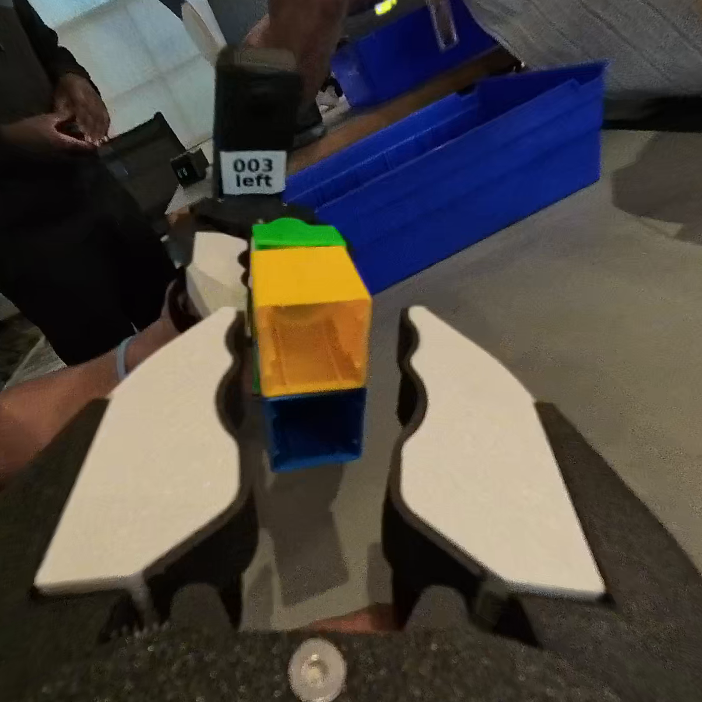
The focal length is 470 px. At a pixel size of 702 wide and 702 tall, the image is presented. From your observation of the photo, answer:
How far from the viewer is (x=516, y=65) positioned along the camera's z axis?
796 millimetres

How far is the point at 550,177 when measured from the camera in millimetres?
446

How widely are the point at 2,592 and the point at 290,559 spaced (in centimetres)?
20.3

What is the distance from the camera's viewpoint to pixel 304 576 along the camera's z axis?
0.763 ft

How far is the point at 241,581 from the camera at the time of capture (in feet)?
0.798

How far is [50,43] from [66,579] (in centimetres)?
114.8

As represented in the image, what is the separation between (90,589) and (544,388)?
26.1 centimetres

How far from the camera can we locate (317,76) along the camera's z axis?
26.77 inches

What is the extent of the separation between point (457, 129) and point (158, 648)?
65.2cm

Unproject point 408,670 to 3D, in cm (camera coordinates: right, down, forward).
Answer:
(0.6, 3.4, 5.0)

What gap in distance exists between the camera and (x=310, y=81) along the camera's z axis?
680mm

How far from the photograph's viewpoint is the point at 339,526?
9.80 inches

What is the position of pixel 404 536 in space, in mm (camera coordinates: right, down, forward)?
(8, 28, 72)

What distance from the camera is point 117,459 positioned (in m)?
0.076

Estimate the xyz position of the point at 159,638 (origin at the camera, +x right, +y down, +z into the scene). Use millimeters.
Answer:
(-21, 32, 51)

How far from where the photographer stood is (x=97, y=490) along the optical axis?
71mm
